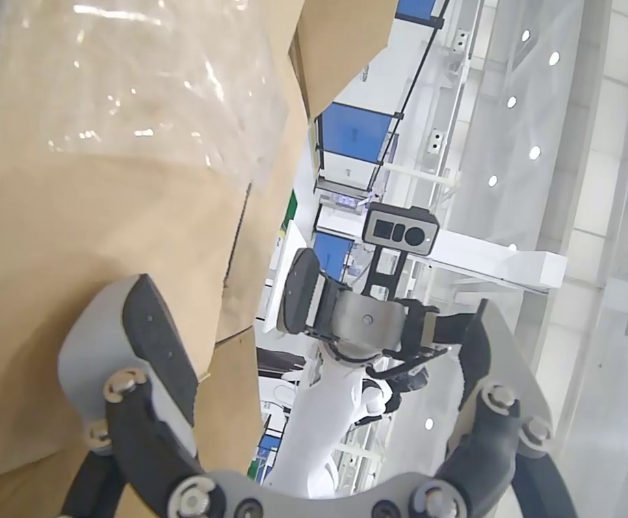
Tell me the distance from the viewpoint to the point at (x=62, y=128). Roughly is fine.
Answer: The point at (x=62, y=128) sits about 77 mm away.
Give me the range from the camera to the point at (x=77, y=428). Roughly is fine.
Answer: It's 101 mm away.
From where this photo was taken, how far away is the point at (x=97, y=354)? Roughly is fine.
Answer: It's 77 mm away.
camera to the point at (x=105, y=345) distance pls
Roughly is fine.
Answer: Estimated at 78 mm.
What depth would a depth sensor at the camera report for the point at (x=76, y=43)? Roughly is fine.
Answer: Looks like 75 mm.
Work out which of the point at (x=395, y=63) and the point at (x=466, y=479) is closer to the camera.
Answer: The point at (x=466, y=479) is nearer the lens.
